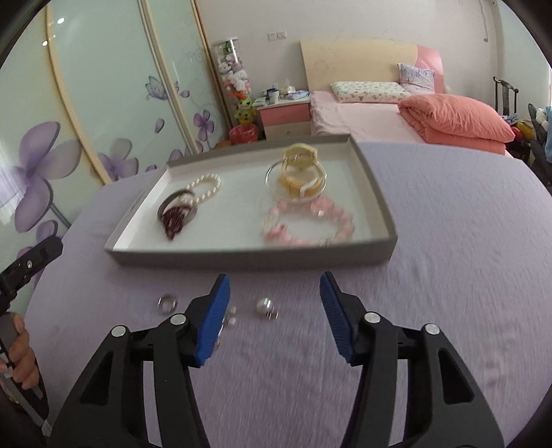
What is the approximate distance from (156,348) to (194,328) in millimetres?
19

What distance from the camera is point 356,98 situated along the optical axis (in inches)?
53.68

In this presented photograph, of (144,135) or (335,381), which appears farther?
(144,135)

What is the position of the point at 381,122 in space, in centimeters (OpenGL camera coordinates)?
(65.6, 62.9, -109.0)

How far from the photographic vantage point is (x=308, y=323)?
149 millimetres

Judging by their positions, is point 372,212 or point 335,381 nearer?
point 335,381

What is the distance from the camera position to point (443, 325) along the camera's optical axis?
0.116 meters

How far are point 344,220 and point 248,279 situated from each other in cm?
10.8

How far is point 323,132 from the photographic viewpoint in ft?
3.671

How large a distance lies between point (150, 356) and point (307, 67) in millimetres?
2165

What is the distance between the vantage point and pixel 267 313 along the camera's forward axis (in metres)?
0.159

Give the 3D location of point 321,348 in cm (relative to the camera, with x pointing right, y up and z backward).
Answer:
(3.3, -9.1, -13.3)

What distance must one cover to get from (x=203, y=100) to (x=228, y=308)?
6.225 ft

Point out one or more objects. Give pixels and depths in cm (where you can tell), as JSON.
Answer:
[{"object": "pearl stud", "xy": [265, 305], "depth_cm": 15.9}, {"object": "pearl bracelet", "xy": [205, 185]}, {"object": "tray", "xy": [256, 256], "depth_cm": 17.1}, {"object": "silver ring", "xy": [167, 303]}, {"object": "thin bangle", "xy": [276, 185]}]

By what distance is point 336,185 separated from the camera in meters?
0.254

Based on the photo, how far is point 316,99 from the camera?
156.1 centimetres

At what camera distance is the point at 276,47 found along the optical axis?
1506mm

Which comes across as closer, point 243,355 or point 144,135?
point 243,355
